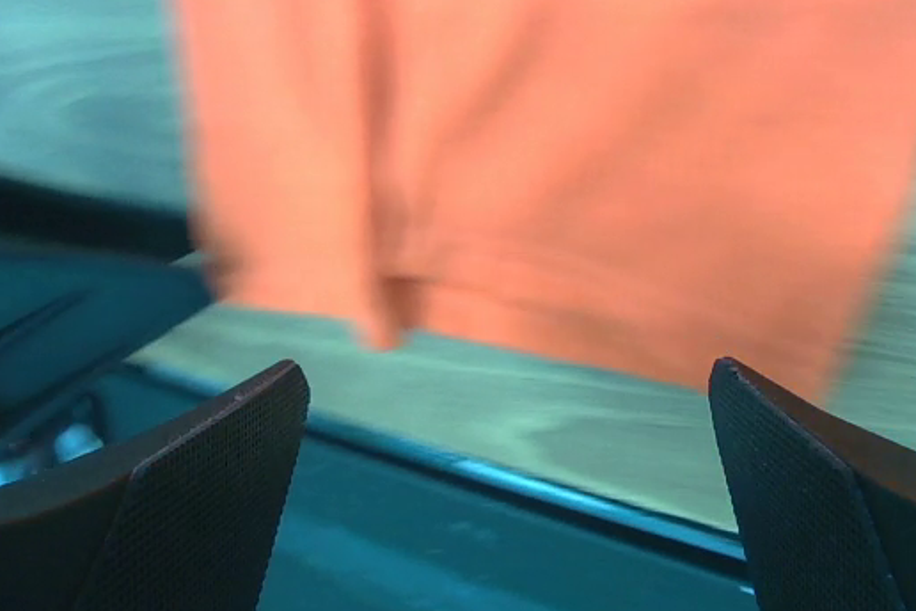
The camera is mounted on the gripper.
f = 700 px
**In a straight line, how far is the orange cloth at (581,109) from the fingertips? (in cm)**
7.4

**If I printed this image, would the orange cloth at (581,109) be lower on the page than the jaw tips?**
no

